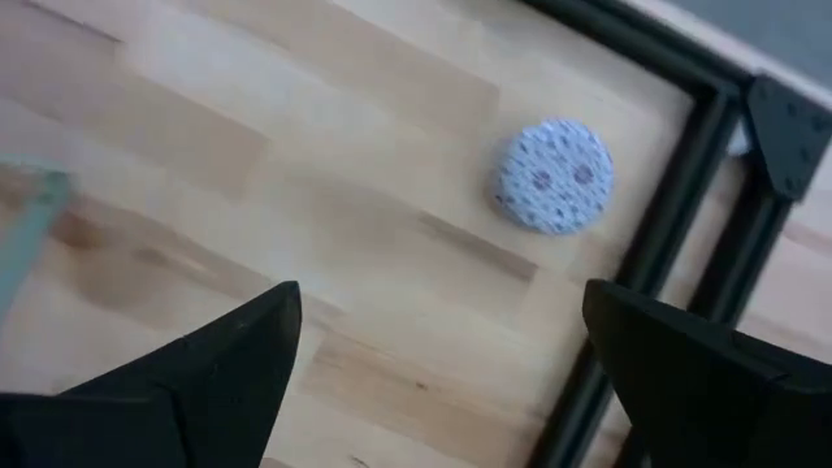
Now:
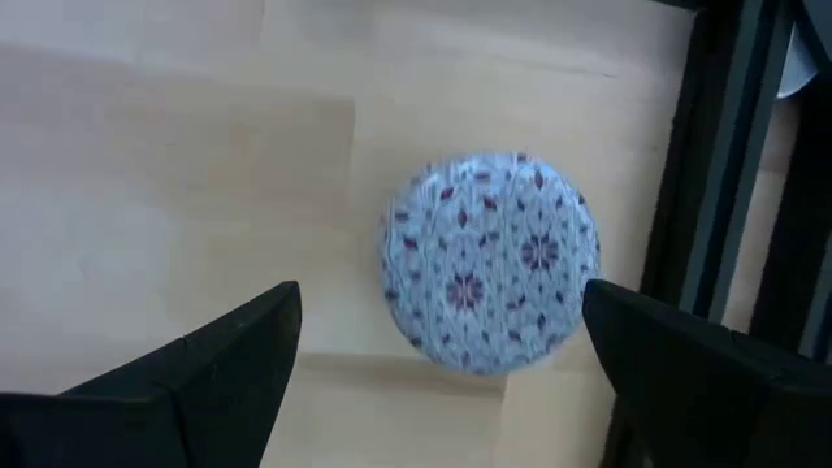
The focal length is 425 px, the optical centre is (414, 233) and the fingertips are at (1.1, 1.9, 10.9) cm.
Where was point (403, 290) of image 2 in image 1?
[513, 170]
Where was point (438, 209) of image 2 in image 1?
[539, 136]
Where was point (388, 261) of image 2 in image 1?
[509, 153]
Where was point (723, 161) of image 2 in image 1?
[688, 178]
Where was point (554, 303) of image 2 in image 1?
[584, 204]
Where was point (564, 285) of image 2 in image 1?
[592, 197]
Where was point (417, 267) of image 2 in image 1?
[524, 160]
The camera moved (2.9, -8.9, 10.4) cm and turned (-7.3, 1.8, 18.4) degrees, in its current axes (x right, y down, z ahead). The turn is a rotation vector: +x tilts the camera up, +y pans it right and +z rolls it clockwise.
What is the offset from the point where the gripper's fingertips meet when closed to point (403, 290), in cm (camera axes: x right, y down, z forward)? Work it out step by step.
In image 1: (513, 170)
Lens distortion: small
Corrected for the turn = (513, 170) rotated by (7.3, -1.8, -18.4) degrees = (468, 88)
Disparity in y = 88 - 290 = -202 px
Pixels from centre = 88 - 233 = -145 px
Depth = (focal length · move down - pixels from centre · move ahead) / disparity = (425 · (-8.9) - (-145) · 10.4) / (-202) = (-3782.5 - (-1508)) / (-202) = -2274.5 / (-202) = 11.3 cm
Right of the camera = (x - centre x) · depth / focal length = (403 - 414) · 11.3 / 425 = -0.3 cm
Down from the camera = (y - centre y) · depth / focal length = (290 - 233) · 11.3 / 425 = 1.5 cm
From the fingertips = (right, down, depth) - fingertips = (-0.3, 1.5, 11.3) - (1.1, 1.9, 10.9) = (-1.4, -0.4, 0.4) cm
Between the fingers? yes
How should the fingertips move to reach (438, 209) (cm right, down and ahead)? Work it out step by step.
In image 1: (539, 136)
Lens distortion: small
Corrected for the turn = (539, 136) rotated by (7.3, -1.8, -18.4) degrees = (483, 45)
Disparity in y = 45 - 209 = -164 px
Pixels from centre = 45 - 233 = -188 px
Depth = (focal length · move down - pixels from centre · move ahead) / disparity = (425 · (-8.9) - (-188) · 10.4) / (-164) = (-3782.5 - (-1955.2)) / (-164) = -1827.3 / (-164) = 11.1 cm
Right of the camera = (x - centre x) · depth / focal length = (438 - 414) · 11.1 / 425 = 0.6 cm
Down from the camera = (y - centre y) · depth / focal length = (209 - 233) · 11.1 / 425 = -0.6 cm
From the fingertips = (right, down, depth) - fingertips = (0.6, -0.6, 11.1) - (1.1, 1.9, 10.9) = (-0.5, -2.5, 0.2) cm
Between the fingers? no
